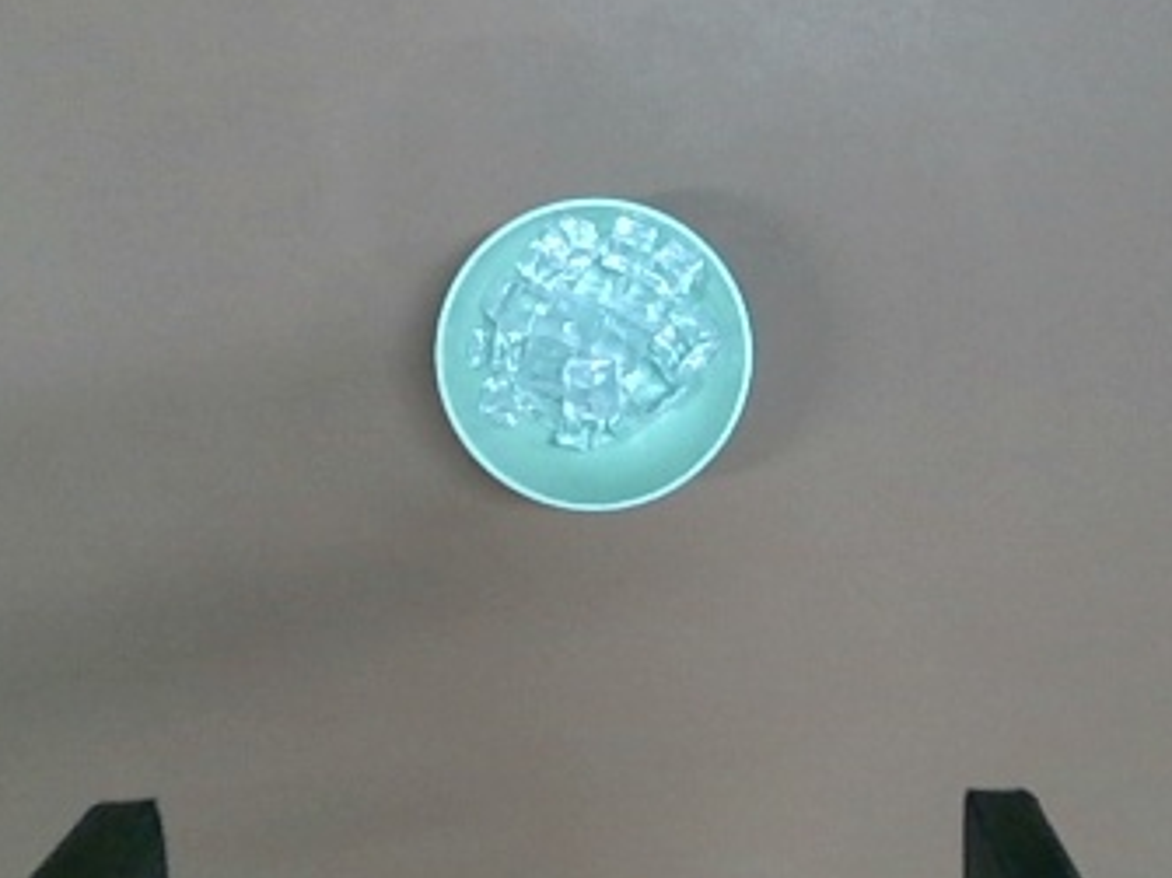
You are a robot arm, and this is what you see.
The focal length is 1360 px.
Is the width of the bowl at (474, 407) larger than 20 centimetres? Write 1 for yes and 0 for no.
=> 0
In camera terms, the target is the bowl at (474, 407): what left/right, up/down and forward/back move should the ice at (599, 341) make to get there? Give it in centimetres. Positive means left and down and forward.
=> [+5, +3, -1]
